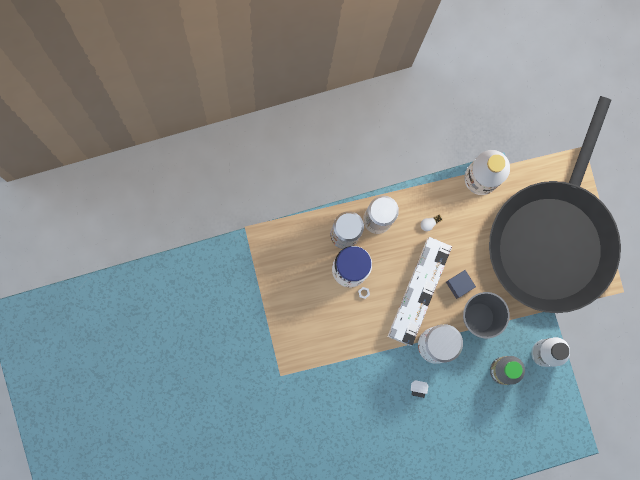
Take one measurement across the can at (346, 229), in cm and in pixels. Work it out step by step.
True size ≈ 5.0 cm
Opposite edges: (333, 223), (359, 236)
Size in pixels = √((359 − 333)² + (236 − 223)²) = 29 px
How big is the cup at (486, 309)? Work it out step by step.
True size ≈ 8.3 cm
Opposite edges: (486, 292), (486, 337)
Size in pixels = 337 − 292 = 45 px
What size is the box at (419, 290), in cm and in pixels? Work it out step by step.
True size ≈ 19.5 cm
Opposite edges: (399, 341), (440, 241)
Size in pixels = √((440 − 399)² + (341 − 241)²) = 108 px
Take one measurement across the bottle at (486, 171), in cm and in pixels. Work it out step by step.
True size ≈ 6.1 cm
Opposite edges: (474, 160), (499, 184)
Size in pixels = √((499 − 474)² + (184 − 160)²) = 35 px
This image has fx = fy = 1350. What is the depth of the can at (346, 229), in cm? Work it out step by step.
Distance = focal length × true size ÷ size in pixels = 1350 × 5.0 ÷ 29 = 232.8 cm
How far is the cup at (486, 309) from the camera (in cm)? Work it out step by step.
Distance = focal length × true size ÷ size in pixels = 1350 × 8.3 ÷ 45 = 249.0 cm
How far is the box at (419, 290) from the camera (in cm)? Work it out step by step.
Distance = focal length × true size ÷ size in pixels = 1350 × 19.5 ÷ 108 = 243.8 cm
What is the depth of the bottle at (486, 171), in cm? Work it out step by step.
Distance = focal length × true size ÷ size in pixels = 1350 × 6.1 ÷ 35 = 235.3 cm
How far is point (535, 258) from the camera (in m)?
2.479
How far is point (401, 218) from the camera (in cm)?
248.1
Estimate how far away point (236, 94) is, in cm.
301.4
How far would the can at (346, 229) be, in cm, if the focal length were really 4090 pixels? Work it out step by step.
Distance = focal length × true size ÷ size in pixels = 4090 × 5.0 ÷ 29 = 705.2 cm
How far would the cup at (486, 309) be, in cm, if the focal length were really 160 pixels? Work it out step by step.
Distance = focal length × true size ÷ size in pixels = 160 × 8.3 ÷ 45 = 29.5 cm
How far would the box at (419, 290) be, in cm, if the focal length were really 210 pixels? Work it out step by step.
Distance = focal length × true size ÷ size in pixels = 210 × 19.5 ÷ 108 = 37.9 cm
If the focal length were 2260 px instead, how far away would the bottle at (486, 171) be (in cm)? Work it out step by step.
Distance = focal length × true size ÷ size in pixels = 2260 × 6.1 ÷ 35 = 393.9 cm
